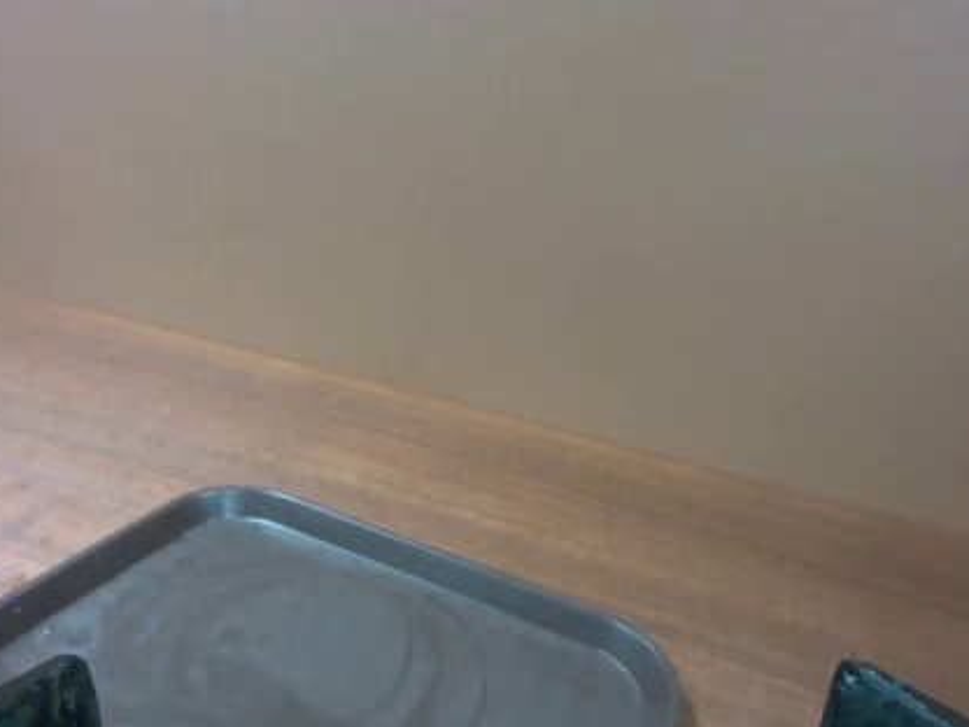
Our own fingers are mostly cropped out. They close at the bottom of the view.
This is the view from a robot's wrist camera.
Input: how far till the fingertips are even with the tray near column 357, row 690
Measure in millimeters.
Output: Approximately 189 millimeters
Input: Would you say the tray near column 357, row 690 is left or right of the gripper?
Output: Left
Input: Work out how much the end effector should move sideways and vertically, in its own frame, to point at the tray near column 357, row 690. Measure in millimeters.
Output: 49 millimeters to the left, 185 millimeters down
